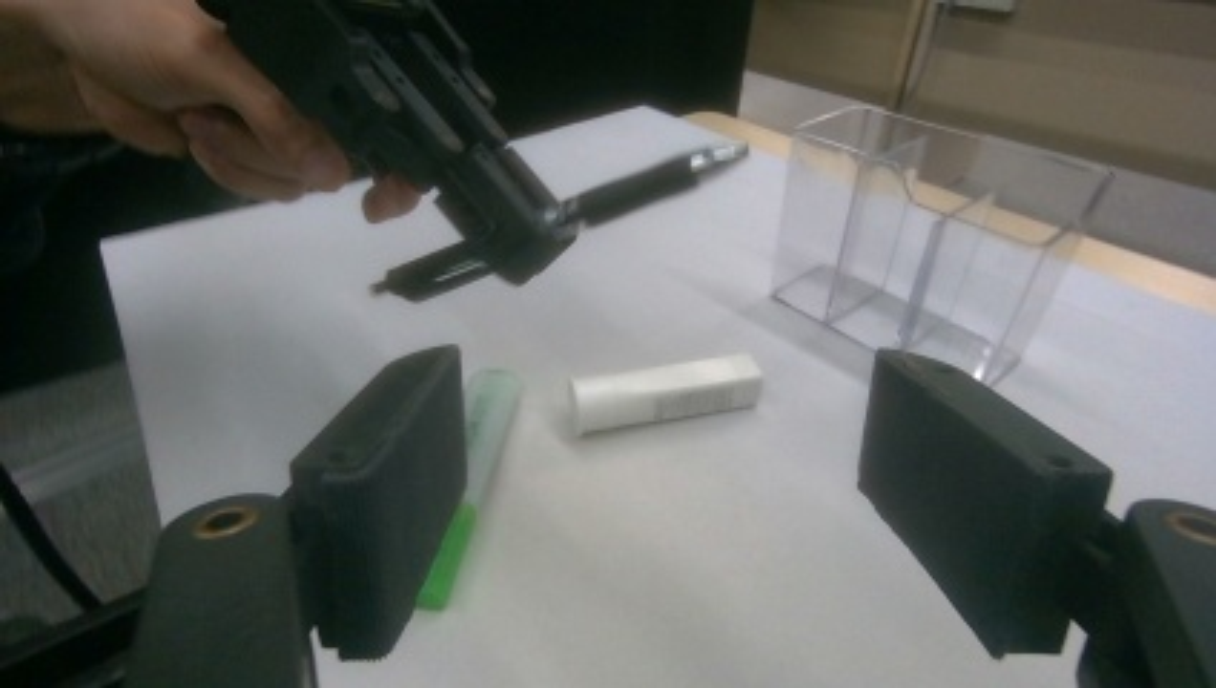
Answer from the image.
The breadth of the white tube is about 1 inch.
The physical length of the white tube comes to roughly 3 inches.
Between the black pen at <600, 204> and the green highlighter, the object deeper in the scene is the green highlighter.
